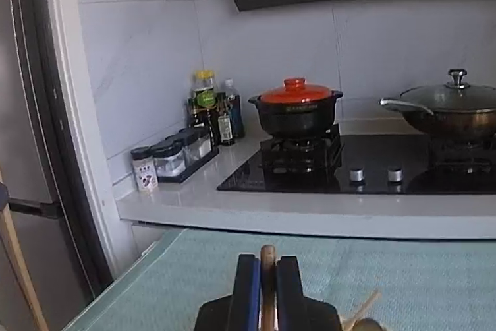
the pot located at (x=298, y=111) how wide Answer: 202 millimeters.
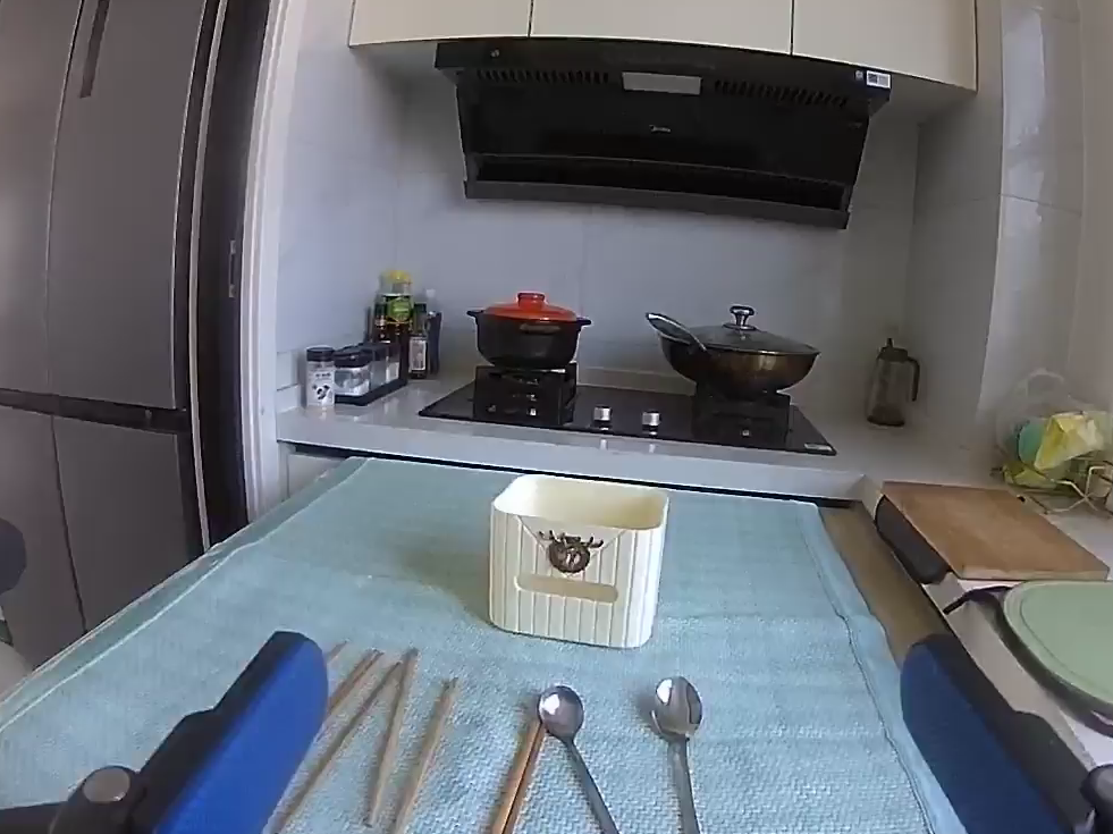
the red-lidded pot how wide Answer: 205 millimeters.
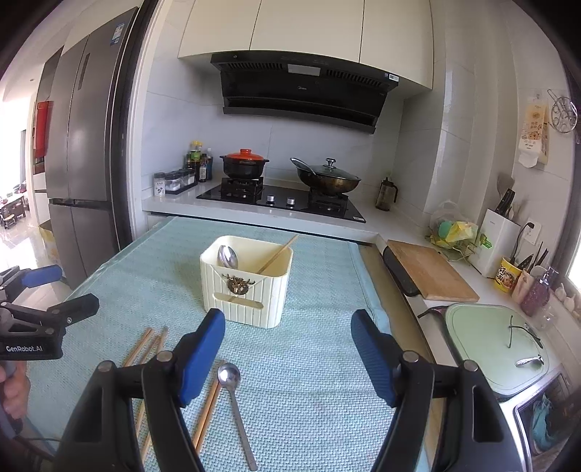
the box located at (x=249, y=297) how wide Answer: 155 millimeters.
